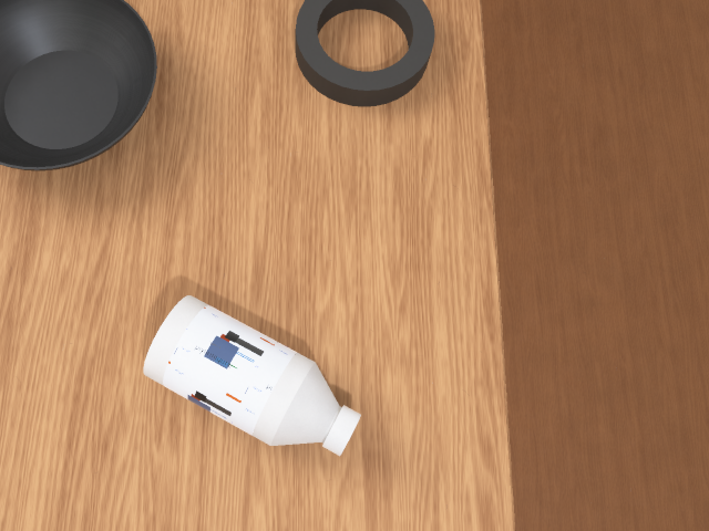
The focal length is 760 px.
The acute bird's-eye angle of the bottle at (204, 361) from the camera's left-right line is 27°.
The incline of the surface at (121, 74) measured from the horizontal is 38°.
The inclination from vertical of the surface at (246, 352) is 70°.
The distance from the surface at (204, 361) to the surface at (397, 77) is 27.0 cm.
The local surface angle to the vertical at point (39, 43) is 51°.
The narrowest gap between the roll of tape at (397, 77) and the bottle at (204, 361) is 20.1 cm.
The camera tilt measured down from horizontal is 70°.
